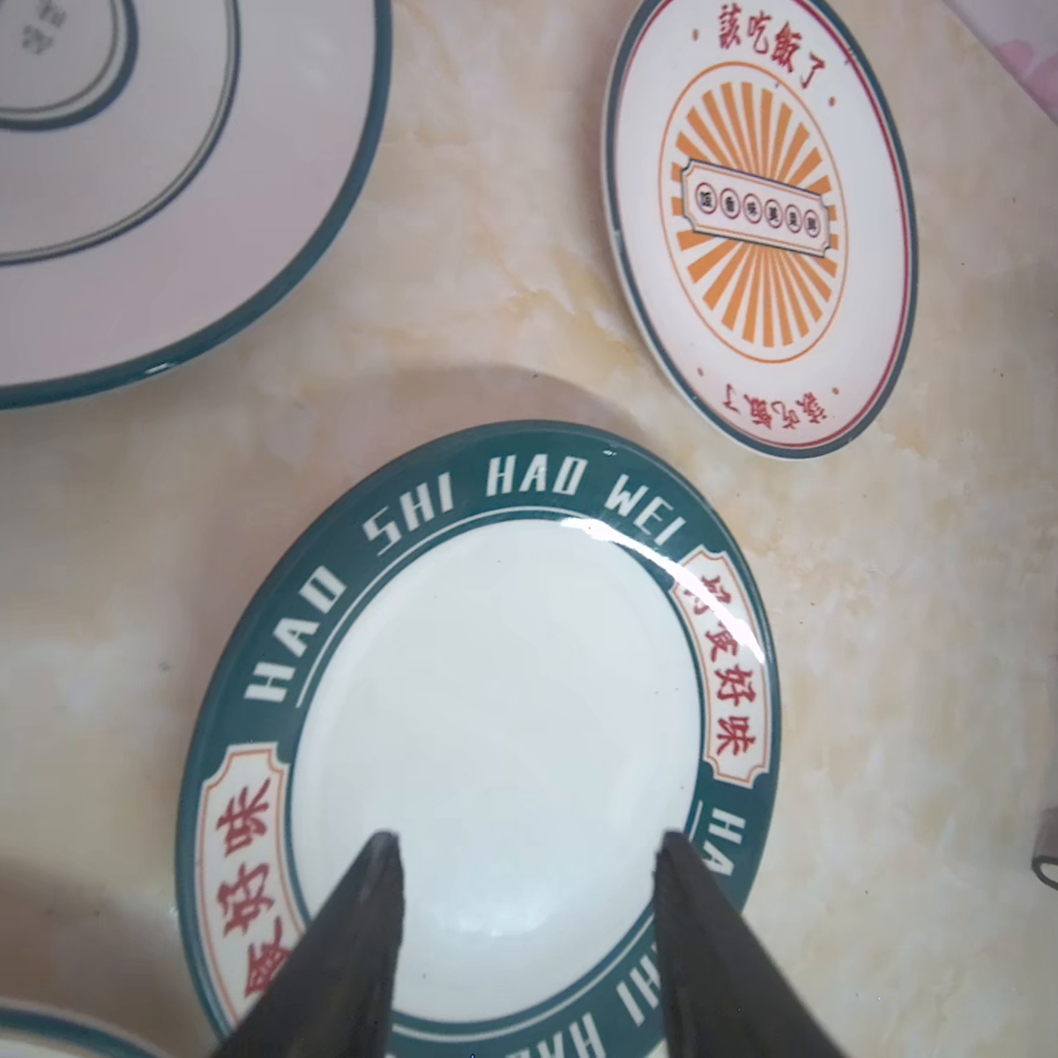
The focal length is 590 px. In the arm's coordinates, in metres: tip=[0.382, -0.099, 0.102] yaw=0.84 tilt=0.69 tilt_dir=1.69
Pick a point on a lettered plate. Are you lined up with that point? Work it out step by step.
Lettered plate: pixel (496, 677)
Where the gripper would land, going straight down: (373, 727)
Offset right in the image ≈ 0.040 m
Offset up in the image ≈ 0.009 m
Image right, in the arm's axes = (cos(yaw), sin(yaw)) = (cos(0.84), sin(0.84)) = (0.667, 0.745)
Image up, in the arm's axes = (-sin(yaw), cos(yaw)) = (-0.745, 0.667)
Move = offset right · image right + offset up · image up = 0.040 · (0.667, 0.745) + 0.009 · (-0.745, 0.667) = (0.020, 0.036) m
Goal = tip + move = (0.382, -0.099) + (0.020, 0.036) = (0.402, -0.063) m
Length of the move = √(0.020² + 0.036²) = 0.041 m
Lined up (within 0.02 m)? 0.041 ≥ 0.02, so no
